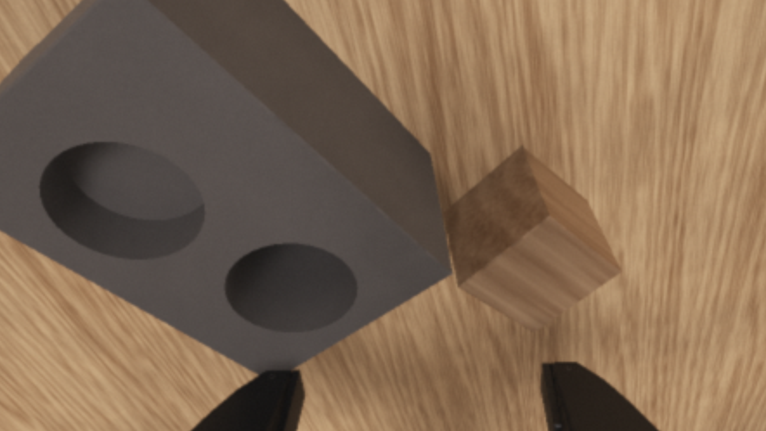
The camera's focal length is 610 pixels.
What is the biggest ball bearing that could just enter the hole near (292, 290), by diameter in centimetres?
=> 3.0 centimeters.
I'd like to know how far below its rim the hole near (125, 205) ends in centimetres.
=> 1.3 centimeters.
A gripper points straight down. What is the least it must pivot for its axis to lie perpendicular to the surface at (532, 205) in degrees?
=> 90 degrees.
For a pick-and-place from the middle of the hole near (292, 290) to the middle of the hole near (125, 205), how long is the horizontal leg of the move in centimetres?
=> 4.1 centimeters.
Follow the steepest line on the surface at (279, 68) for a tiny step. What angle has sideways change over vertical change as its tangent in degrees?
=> 0 degrees.
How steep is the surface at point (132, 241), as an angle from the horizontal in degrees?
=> 90 degrees.
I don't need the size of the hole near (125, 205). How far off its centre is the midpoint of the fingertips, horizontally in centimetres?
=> 8.2 centimeters.
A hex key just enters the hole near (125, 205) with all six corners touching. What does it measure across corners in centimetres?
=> 3.0 centimeters.
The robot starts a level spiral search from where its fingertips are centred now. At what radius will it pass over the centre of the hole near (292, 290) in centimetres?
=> 4.1 centimeters.
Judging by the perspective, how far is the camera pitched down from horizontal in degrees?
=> 50 degrees.
